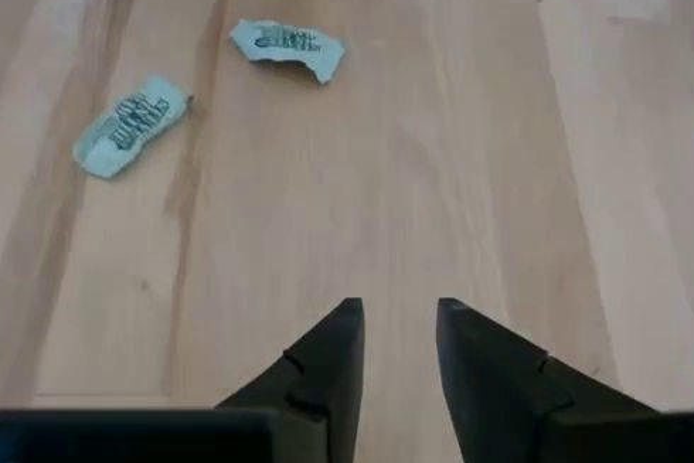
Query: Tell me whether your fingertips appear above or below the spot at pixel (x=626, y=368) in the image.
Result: above
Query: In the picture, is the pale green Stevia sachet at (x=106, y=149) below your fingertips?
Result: no
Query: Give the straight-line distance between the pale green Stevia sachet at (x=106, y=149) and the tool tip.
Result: 15.8 cm
